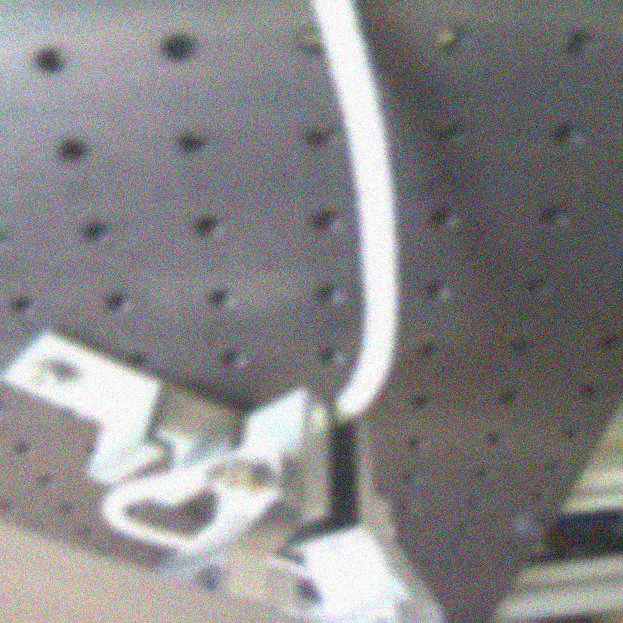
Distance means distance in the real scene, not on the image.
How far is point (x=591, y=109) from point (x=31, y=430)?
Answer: 7.2 inches
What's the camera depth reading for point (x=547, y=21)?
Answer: 4.2 inches
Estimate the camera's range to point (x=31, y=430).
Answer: 7.4 inches
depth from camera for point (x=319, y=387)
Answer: 6.9 inches
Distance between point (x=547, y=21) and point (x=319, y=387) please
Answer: 4.9 inches
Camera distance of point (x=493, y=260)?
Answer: 5.8 inches
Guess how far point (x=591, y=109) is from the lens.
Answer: 4.7 inches
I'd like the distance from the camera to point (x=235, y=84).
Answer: 4.5 inches
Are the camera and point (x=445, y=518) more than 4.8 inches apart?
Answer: yes
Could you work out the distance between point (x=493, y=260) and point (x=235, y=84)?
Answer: 2.9 inches
